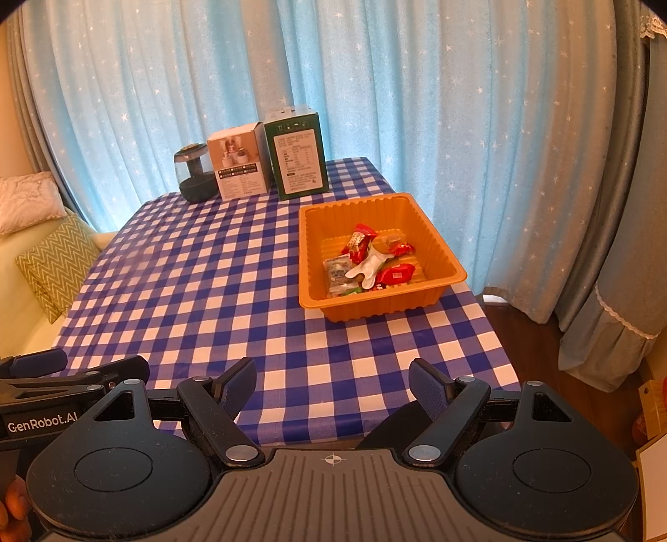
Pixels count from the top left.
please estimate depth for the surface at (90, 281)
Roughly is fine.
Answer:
Roughly 24 in
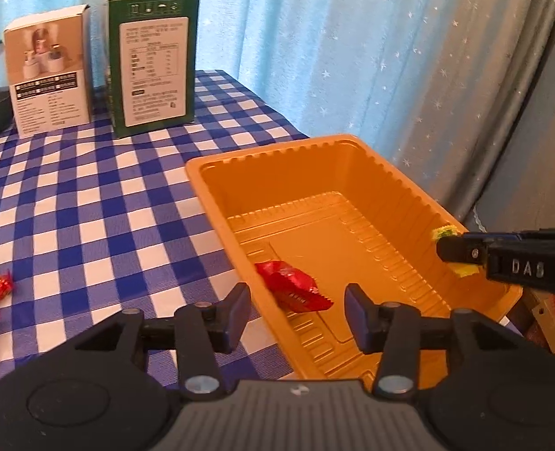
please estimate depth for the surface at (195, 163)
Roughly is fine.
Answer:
Roughly 12 in
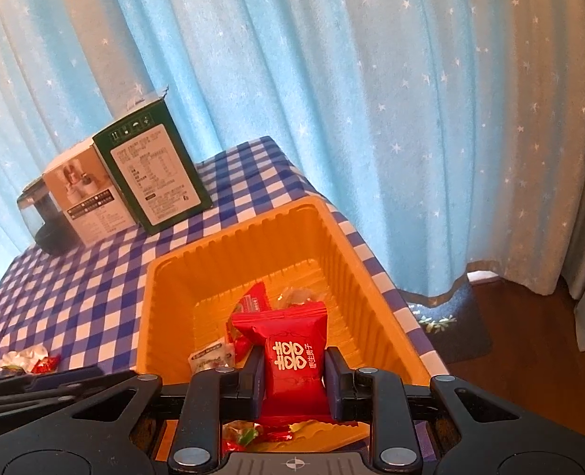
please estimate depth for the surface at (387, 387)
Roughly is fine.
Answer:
Roughly 3 in
